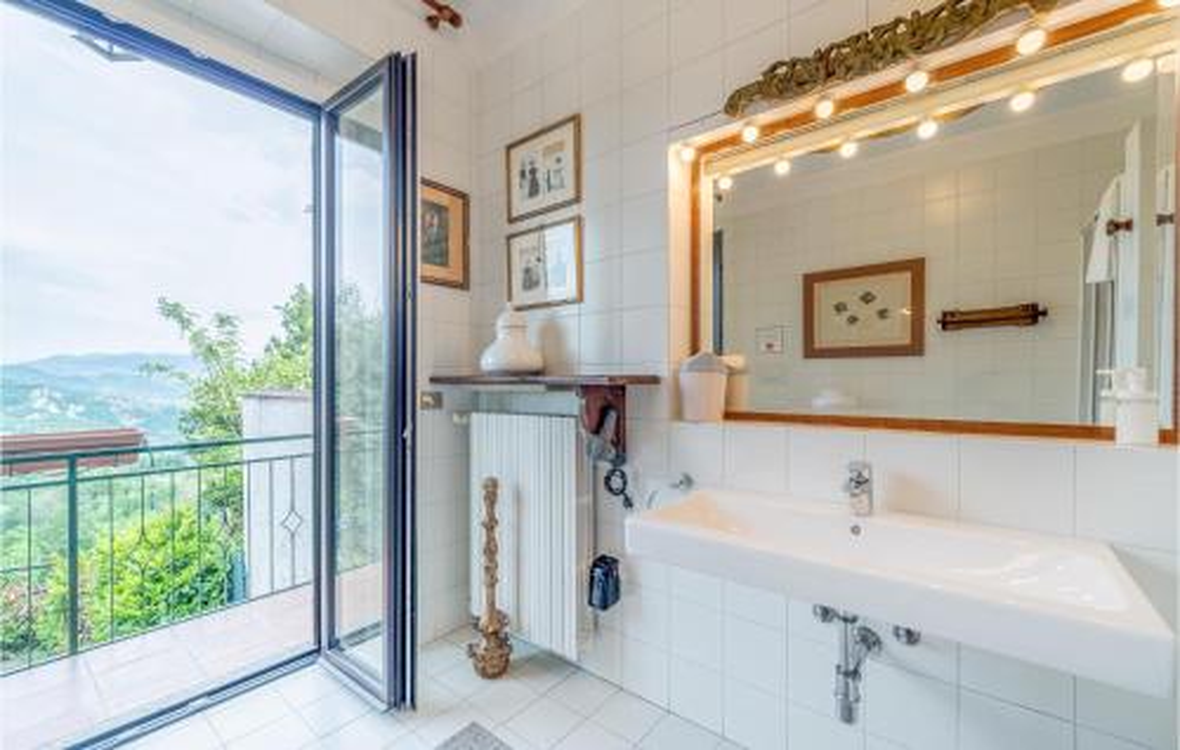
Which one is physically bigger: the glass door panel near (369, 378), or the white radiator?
the glass door panel
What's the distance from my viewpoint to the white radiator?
1.85m
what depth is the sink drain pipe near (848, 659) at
1.29m
